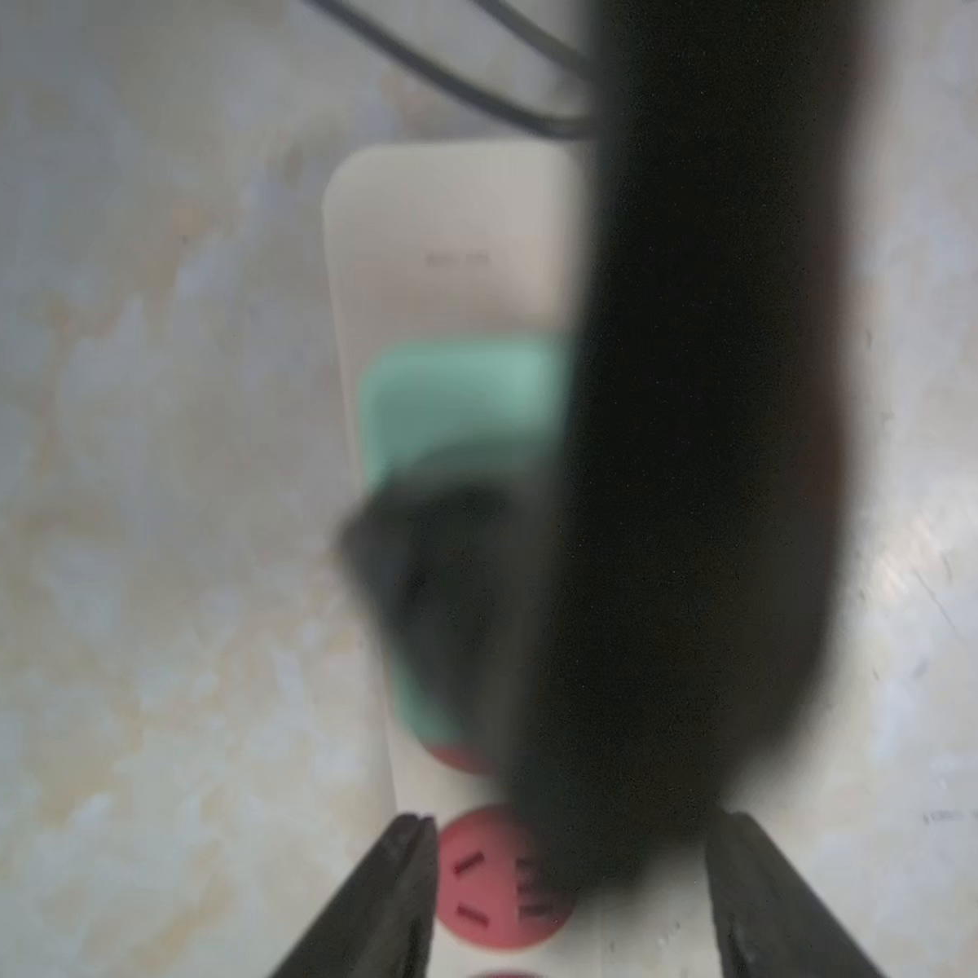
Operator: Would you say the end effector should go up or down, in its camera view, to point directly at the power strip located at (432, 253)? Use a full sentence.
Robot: In the wrist camera frame, the gripper points at the power strip located at (432, 253) by going up.
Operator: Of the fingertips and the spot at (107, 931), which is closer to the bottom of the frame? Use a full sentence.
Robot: The spot at (107, 931) is closer to the bottom edge than the fingertips.
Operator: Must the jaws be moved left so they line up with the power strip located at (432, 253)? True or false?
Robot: true
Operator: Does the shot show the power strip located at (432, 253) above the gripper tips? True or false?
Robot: True.
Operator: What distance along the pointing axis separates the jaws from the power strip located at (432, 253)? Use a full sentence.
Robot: Ignoring sideways offset, the power strip located at (432, 253) is ahead of the fingertips along the gripper's axis by 6.3 cm.
